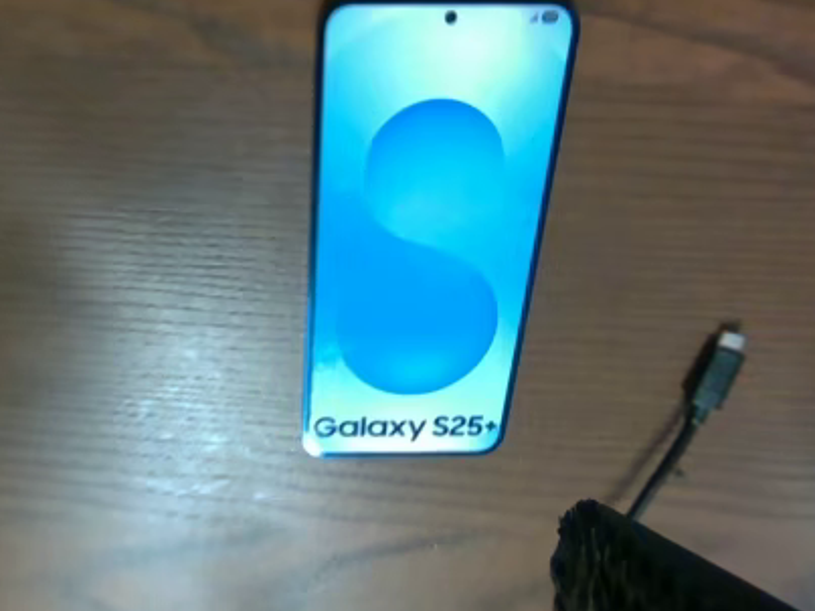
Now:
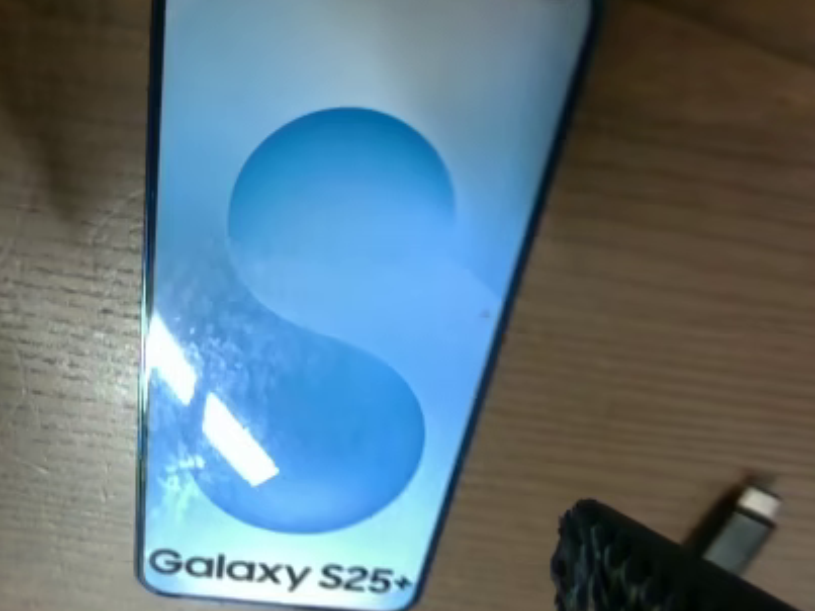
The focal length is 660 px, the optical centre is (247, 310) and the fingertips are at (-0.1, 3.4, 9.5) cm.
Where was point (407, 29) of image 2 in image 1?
[467, 50]
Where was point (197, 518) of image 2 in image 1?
[346, 390]
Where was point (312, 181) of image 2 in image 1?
[417, 145]
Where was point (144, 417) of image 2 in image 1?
[312, 319]
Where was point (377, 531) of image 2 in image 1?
[469, 386]
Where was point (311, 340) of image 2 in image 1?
[421, 252]
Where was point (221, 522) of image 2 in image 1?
[363, 392]
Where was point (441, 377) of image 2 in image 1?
[504, 272]
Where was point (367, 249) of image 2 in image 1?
[452, 188]
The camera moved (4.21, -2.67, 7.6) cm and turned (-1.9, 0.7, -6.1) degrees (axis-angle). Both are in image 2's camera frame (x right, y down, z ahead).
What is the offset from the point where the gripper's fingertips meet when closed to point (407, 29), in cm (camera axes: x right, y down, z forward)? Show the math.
Match in image 1: (467, 50)
Lens distortion: small
With the camera's turn undone = (467, 50) rotated by (1.9, -0.7, 6.1) degrees = (489, 50)
Parallax in x = 489 − 407 = 82 px
Pixels from centre = 489 − 247 = 242 px
Depth = (focal length × move right − pixels from centre × move ahead) ÷ parallax = (660 × 4.21 − 242 × 7.6) ÷ 82 = (2778.6 − 1839.2) ÷ 82 = 939.4 ÷ 82 = 11.5 cm
Right of the camera = (x − centre x) × depth ÷ focal length = (407 − 247) × 11.5 ÷ 660 = 2.8 cm
Down from the camera = (y − centre y) × depth ÷ focal length = (29 − 310) × 11.5 ÷ 660 = -4.9 cm
Offset = (right, down, depth) − fingertips = (2.8, -4.9, 11.5) − (-0.1, 3.4, 9.5) = (2.9, -8.3, 2.0) cm
Between the fingers? no
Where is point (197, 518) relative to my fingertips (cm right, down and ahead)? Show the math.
Match in image 1: (346, 390)
Lens distortion: small
With the camera's turn undone = (346, 390) rotated by (1.9, -0.7, 6.1) degrees = (330, 377)
Parallax in y = 377 − 518 = -141 px
Pixels from centre = 377 − 310 = 67 px
Depth = (focal length × move down − pixels from centre × move ahead) ÷ parallax = (660 × (-2.67) − 67 × 7.6) ÷ (-141) = (-1762.2 − 509.2) ÷ (-141) = -2271.4 ÷ (-141) = 16.1 cm
Right of the camera = (x − centre x) × depth ÷ focal length = (197 − 247) × 16.1 ÷ 660 = -1.2 cm
Down from the camera = (y − centre y) × depth ÷ focal length = (518 − 310) × 16.1 ÷ 660 = 5.1 cm
Offset = (right, down, depth) − fingertips = (-1.2, 5.1, 16.1) − (-0.1, 3.4, 9.5) = (-1.1, 1.7, 6.6) cm
Between the fingers? no
